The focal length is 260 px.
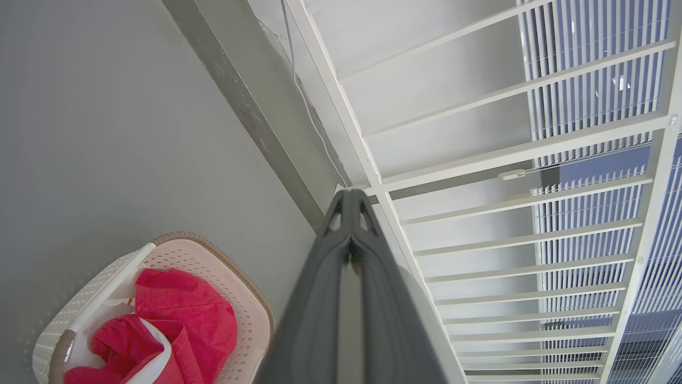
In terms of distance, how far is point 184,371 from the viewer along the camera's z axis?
36.5 cm

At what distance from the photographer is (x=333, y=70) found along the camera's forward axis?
2.424 feet

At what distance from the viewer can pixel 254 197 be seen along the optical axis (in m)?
0.705

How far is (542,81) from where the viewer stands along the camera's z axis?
0.648m

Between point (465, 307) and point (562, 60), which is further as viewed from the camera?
point (465, 307)

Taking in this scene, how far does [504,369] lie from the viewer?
4.651 feet

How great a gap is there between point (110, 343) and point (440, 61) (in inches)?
41.91

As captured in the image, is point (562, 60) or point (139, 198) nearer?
point (139, 198)

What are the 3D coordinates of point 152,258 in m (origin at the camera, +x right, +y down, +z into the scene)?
(-0.302, 0.121, 0.410)

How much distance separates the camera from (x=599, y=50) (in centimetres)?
66.6

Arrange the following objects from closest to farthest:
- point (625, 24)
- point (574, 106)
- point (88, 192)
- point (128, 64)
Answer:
point (88, 192), point (128, 64), point (625, 24), point (574, 106)

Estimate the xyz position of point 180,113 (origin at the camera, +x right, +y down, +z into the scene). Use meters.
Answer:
(-0.347, -0.150, 0.559)

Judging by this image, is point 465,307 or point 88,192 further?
point 465,307

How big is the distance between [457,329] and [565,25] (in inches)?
56.28

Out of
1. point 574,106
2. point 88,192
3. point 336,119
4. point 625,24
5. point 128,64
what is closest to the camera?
point 88,192

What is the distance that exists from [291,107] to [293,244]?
1.431ft

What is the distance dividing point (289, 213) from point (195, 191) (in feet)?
1.046

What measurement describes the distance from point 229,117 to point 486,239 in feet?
3.694

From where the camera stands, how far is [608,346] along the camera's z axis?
110.6cm

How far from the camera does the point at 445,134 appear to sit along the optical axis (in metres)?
1.037

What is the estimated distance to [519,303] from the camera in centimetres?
121.4

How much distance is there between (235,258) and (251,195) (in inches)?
6.76

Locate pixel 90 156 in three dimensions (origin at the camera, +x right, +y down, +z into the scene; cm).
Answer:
(-39.2, -4.3, 39.4)
